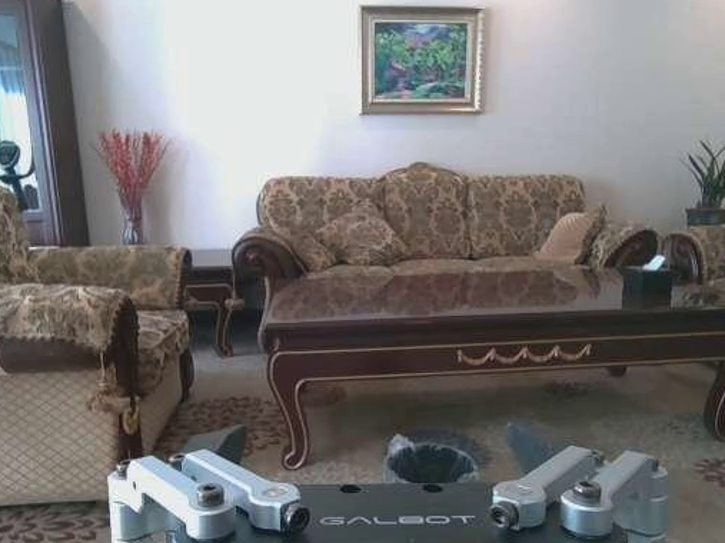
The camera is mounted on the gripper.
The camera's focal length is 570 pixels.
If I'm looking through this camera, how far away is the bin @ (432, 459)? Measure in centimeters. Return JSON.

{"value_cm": 142.8}

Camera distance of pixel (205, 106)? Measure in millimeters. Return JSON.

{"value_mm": 3604}

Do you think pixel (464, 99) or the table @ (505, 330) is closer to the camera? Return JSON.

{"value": "table @ (505, 330)"}

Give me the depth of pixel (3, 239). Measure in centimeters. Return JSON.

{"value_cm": 202.9}

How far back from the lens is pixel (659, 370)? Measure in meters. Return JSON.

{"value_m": 2.725}

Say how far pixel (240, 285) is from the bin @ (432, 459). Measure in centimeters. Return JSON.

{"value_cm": 218.8}

